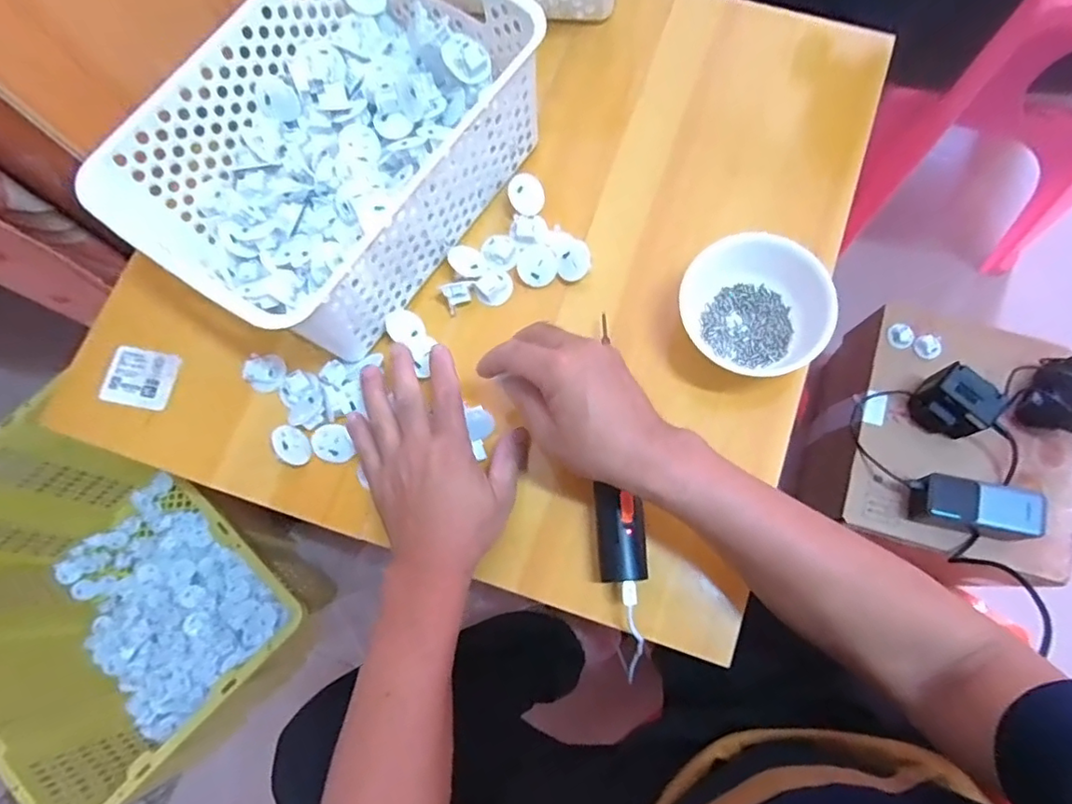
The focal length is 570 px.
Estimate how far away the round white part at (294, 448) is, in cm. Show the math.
Edges: (271, 445), (311, 445)
Real span ≈ 3.2 cm
Apparent span = 311 - 271 = 40 px
Depth = focal length * real span / apparent span = 570 * 3.2 / 40 = 45.6 cm
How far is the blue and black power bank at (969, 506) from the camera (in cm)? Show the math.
Edges: (908, 496), (1046, 521)
Real span ≈ 16.9 cm
Apparent span = sqrt((1046 - 908)^2 + (521 - 496)^2) = 140 px
Depth = focal length * real span / apparent span = 570 * 16.9 / 140 = 68.8 cm
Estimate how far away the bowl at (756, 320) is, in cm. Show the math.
Edges: (678, 304), (837, 304)
Real span ≈ 12.8 cm
Apparent span = 837 - 678 = 159 px
Depth = focal length * real span / apparent span = 570 * 12.8 / 159 = 45.9 cm
